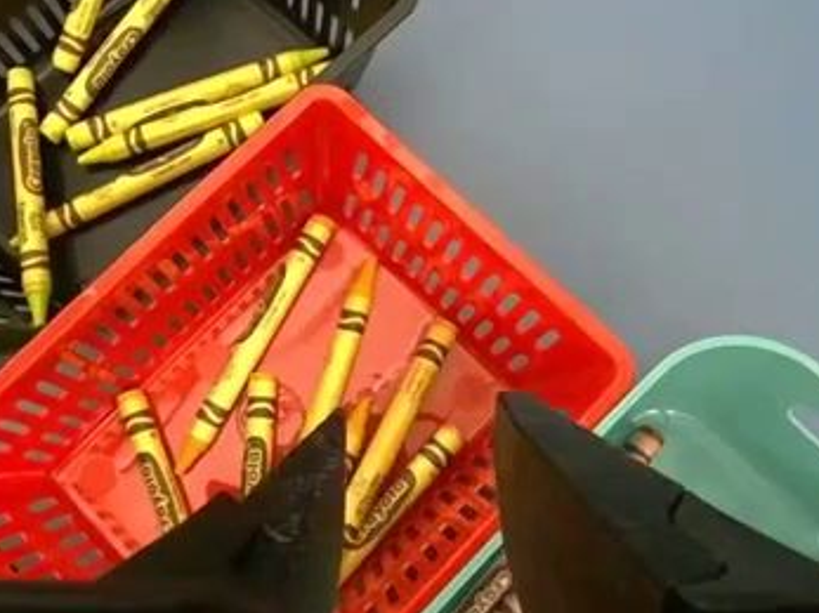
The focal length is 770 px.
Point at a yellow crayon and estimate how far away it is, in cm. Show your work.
Pixel: (315, 236)
Endpoints: (180, 471), (326, 217)
Apparent span = sqrt((326 - 180)^2 + (471 - 217)^2) = 293 px
Real span: about 9.0 cm
Distance from the camera = focal length * real span / apparent span = 770 * 9.0 / 293 = 23.7 cm
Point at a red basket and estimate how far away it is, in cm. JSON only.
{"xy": [22, 491], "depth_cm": 21.9}
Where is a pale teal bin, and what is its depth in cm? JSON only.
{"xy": [782, 449], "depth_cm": 21.1}
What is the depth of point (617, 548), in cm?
6.7
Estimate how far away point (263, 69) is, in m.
0.254
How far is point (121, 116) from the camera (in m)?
0.252
